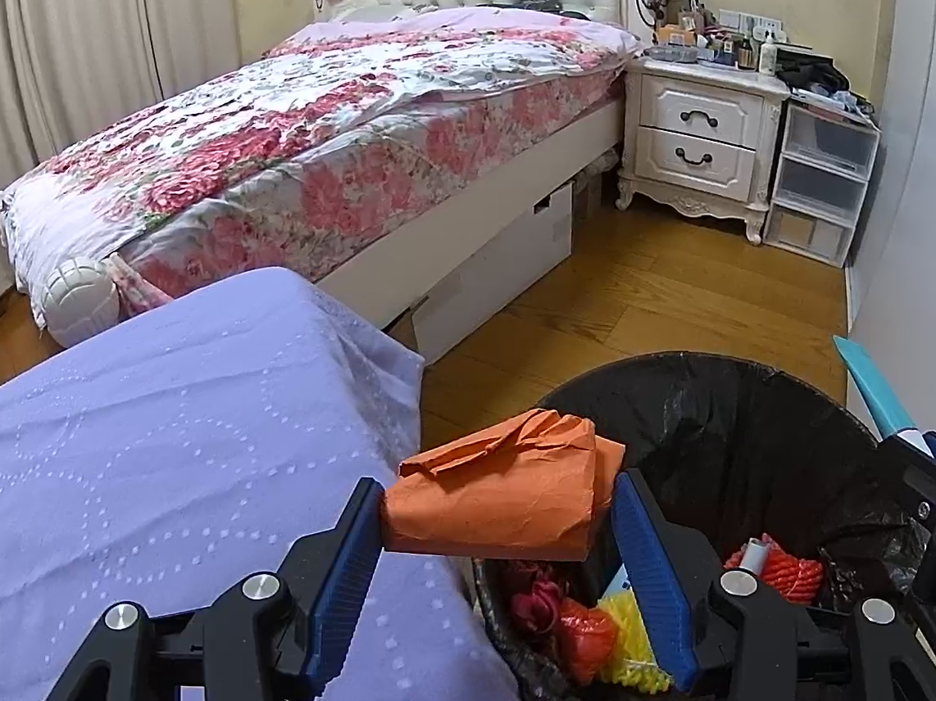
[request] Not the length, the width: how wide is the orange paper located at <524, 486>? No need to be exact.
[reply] 3 cm
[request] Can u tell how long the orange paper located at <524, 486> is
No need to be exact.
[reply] 5 cm
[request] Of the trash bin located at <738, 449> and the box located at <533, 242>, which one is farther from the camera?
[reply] the box
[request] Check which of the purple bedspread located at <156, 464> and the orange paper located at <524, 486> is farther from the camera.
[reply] the purple bedspread
